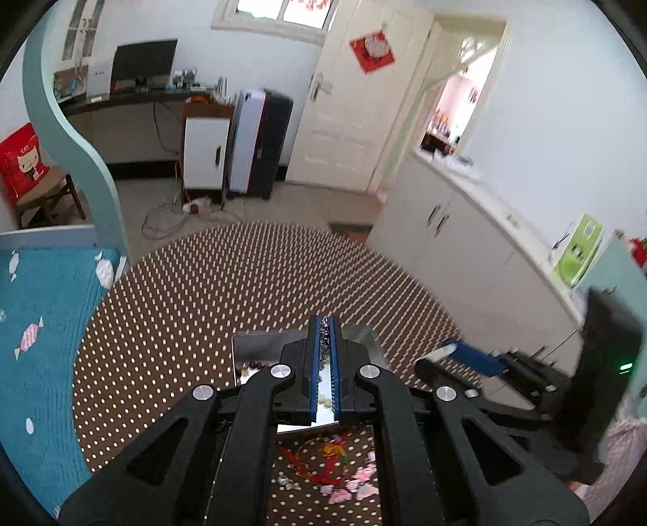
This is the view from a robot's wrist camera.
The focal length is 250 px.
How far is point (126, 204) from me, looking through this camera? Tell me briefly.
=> I'd say 136.6 cm.
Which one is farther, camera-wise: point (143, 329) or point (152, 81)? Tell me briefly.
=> Point (152, 81) is the more distant one.
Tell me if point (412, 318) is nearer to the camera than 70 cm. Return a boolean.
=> True
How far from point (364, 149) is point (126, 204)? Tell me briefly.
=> The distance is about 208.3 cm.
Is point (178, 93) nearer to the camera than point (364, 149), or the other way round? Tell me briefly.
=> The closer one is point (178, 93).
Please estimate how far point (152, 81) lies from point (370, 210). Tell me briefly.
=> Looks like 221.1 cm.
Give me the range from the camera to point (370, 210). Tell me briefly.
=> I'd say 224.3 cm.
